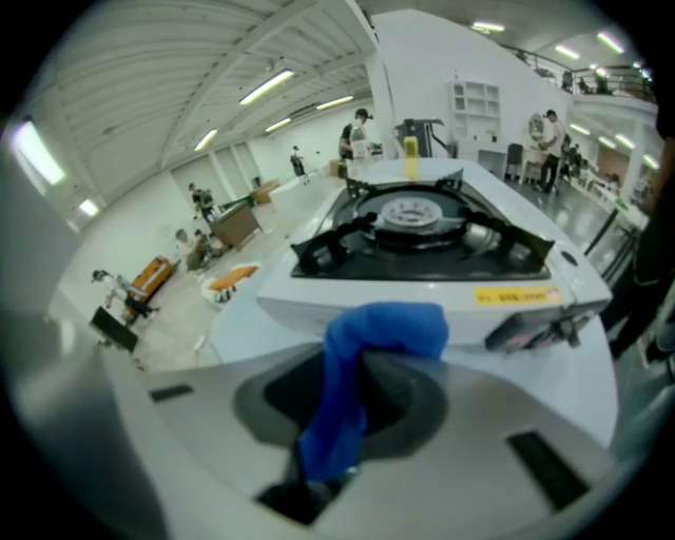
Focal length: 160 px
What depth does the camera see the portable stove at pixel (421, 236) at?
12.2 cm
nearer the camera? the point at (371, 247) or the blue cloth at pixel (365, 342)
the blue cloth at pixel (365, 342)
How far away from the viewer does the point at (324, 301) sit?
10.7 cm
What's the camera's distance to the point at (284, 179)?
621.2 cm
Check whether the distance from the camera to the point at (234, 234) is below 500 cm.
yes
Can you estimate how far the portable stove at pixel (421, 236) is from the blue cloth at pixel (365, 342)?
9.3 cm
